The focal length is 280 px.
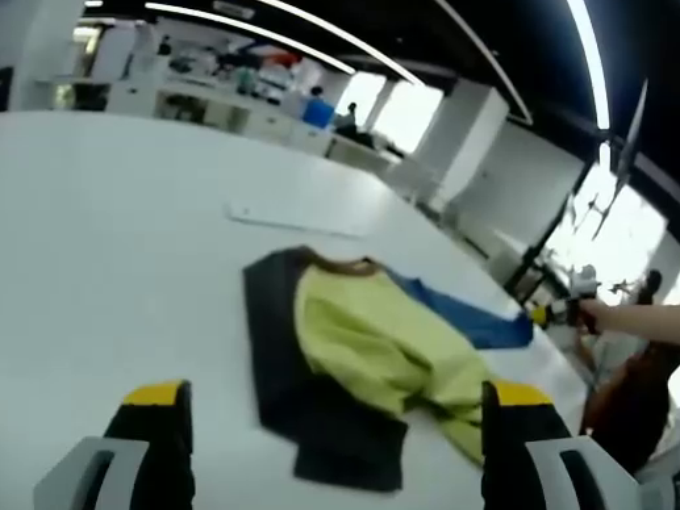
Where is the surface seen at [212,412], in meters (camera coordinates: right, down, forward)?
(-0.090, 0.110, 0.159)

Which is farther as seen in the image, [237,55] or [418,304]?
[237,55]

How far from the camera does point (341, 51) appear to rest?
16.694 ft

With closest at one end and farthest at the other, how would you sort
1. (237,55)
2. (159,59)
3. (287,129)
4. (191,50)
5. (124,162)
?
(124,162)
(159,59)
(287,129)
(191,50)
(237,55)

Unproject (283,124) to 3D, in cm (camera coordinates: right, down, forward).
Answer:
(-46.4, -109.5, 211.6)

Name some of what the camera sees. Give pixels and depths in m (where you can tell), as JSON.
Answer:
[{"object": "garment", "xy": [363, 346], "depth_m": 0.244}, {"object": "white desk", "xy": [74, 260]}]

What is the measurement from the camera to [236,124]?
2184mm

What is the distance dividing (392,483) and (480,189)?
190.07 inches

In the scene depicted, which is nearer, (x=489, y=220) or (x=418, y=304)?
(x=418, y=304)

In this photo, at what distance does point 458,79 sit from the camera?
11.941 ft

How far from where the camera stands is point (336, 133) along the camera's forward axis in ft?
8.37

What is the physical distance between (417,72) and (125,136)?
5534 millimetres

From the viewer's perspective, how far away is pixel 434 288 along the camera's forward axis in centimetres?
51.2

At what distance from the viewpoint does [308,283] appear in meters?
0.33

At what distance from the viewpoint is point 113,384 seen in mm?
131

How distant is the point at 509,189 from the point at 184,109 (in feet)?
17.49

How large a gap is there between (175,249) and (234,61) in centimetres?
618.2

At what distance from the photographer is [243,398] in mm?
181
